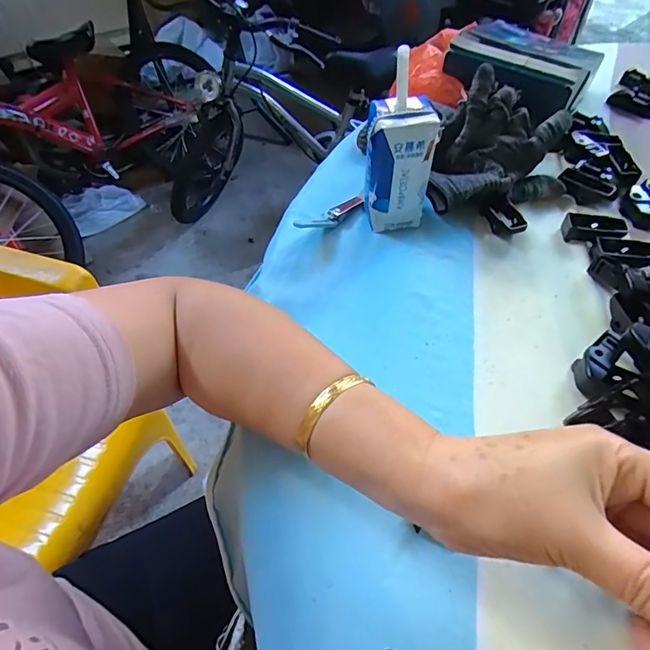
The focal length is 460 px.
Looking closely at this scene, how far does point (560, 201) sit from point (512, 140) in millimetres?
78

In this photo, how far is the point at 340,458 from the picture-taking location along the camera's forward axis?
22.8 centimetres

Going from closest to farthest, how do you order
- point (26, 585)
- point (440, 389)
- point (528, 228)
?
point (26, 585)
point (440, 389)
point (528, 228)

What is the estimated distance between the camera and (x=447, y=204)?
0.418m

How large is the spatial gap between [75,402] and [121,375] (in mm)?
27

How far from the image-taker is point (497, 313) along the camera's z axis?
0.362 meters

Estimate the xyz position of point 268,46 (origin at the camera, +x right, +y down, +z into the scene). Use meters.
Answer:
(-0.282, -1.387, 2.315)

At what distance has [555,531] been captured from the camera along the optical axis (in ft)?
0.554

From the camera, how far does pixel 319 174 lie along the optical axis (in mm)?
486

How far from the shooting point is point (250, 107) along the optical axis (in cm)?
196.2

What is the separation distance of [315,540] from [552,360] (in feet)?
0.684

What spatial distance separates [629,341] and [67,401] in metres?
0.347

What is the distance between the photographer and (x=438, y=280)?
383 millimetres

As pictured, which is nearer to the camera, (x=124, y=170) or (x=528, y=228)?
(x=528, y=228)

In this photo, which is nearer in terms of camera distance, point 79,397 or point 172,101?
point 79,397

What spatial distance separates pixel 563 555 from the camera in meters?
0.168

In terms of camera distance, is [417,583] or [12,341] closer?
[12,341]

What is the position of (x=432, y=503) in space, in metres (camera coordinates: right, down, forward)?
(0.044, 0.073, 0.191)

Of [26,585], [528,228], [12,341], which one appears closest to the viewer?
[12,341]

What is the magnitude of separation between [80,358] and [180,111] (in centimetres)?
180.9

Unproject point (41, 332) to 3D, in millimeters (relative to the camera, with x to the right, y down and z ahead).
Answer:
(-133, 4, 218)

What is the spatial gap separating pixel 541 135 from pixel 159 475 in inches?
41.73

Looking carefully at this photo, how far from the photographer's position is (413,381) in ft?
1.079
